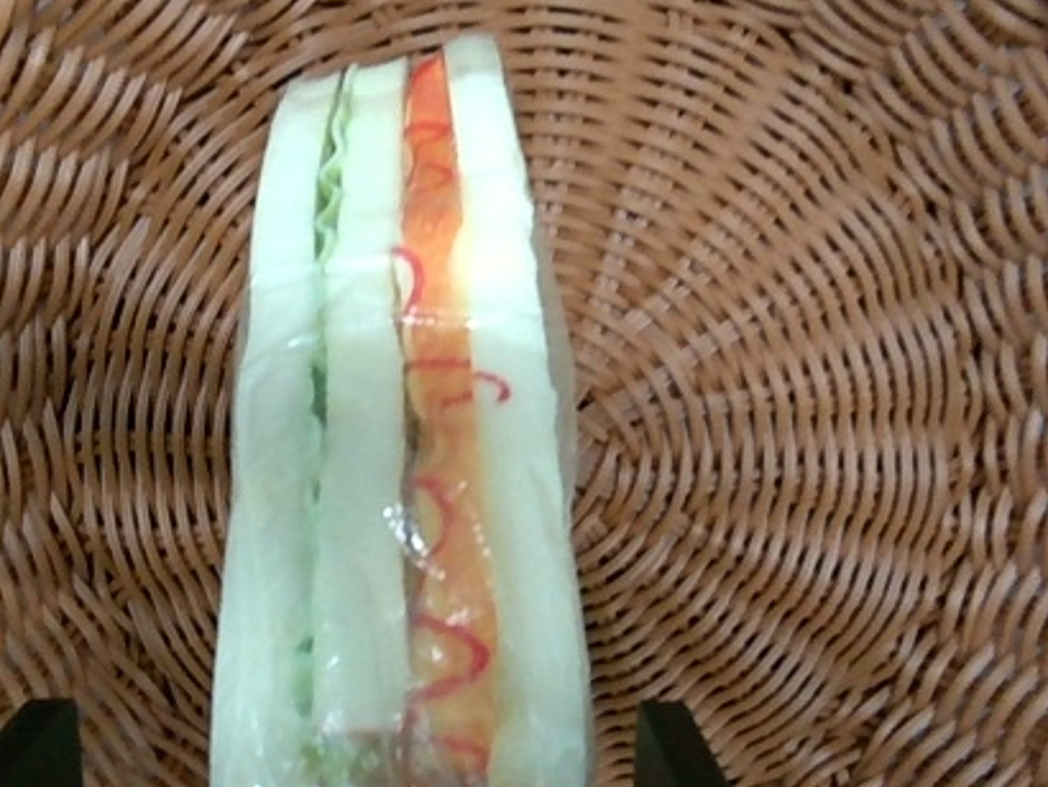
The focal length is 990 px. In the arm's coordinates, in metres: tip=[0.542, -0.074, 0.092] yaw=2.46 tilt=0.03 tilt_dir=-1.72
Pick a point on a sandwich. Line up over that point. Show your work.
Sandwich: pixel (400, 519)
Spot straight below the gripper: (365, 721)
Offset right in the image ≈ 0.008 m
Offset up in the image ≈ 0.038 m
Image right, in the arm's axes = (cos(yaw), sin(yaw)) = (cos(2.46), sin(2.46)) = (-0.777, 0.630)
Image up, in the arm's axes = (-sin(yaw), cos(yaw)) = (-0.630, -0.777)
Move = offset right × image right + offset up × image up = 0.008 × (-0.777, 0.630) + 0.038 × (-0.630, -0.777) = (-0.030, -0.024) m
Goal = tip + move = (0.542, -0.074) + (-0.030, -0.024) = (0.512, -0.098) m
Length of the move = √((-0.030)² + (-0.024)²) = 0.038 m
Lined up already (within 0.02 m)? 0.038 ≥ 0.02, so no
